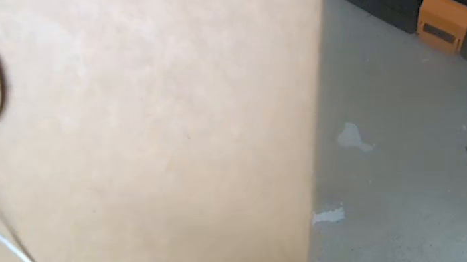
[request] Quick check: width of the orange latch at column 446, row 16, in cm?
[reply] 3.6 cm
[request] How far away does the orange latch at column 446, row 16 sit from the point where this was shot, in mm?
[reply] 339 mm
